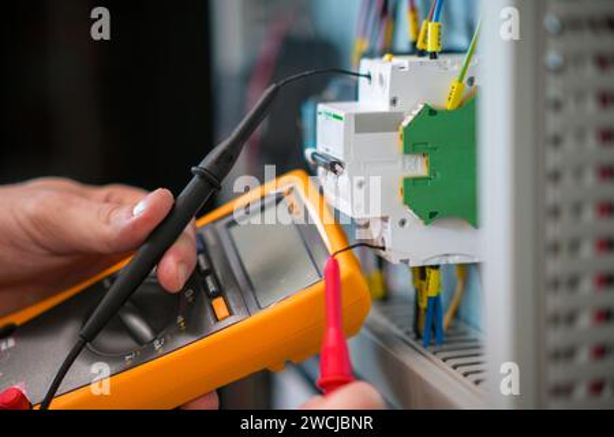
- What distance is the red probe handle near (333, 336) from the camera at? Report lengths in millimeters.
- Somewhere near 420mm.
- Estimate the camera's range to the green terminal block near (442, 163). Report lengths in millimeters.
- Looks like 458mm.
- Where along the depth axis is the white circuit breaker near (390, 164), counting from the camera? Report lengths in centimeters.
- I'd estimate 46cm.
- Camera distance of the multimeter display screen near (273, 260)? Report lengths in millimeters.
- Close to 498mm.
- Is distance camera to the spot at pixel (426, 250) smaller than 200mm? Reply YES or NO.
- NO
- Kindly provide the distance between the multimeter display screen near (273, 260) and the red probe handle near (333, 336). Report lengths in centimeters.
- Just about 9cm.
